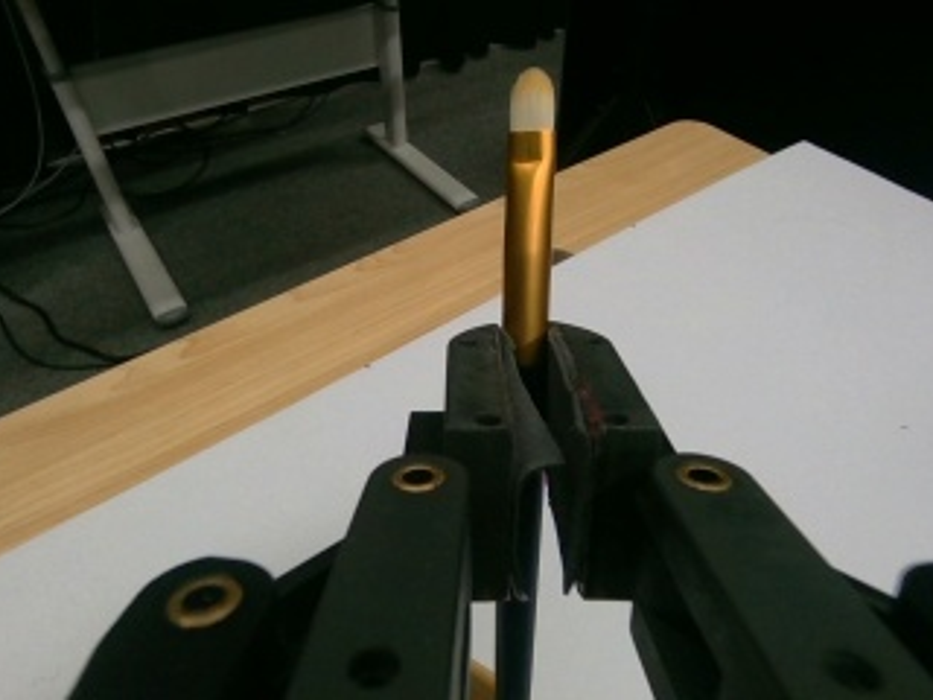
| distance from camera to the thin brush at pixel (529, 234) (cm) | 10.1 |
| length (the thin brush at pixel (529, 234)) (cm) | 4.8 |
